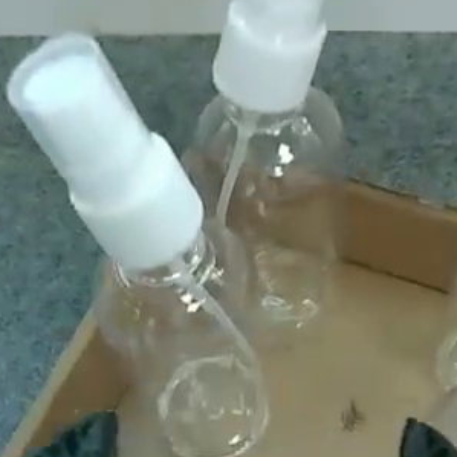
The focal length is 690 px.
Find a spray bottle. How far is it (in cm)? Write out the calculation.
Position in the image: (262, 161)
Edges: (194, 139), (343, 139)
Span in the image = 343 − 194 = 149 px
Physical span ≈ 3.9 cm
Distance = focal length × physical span / span in the image = 690 × 3.9 / 149 = 18.1 cm
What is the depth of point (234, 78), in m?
0.15
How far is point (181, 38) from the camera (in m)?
0.33
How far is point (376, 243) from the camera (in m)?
0.24
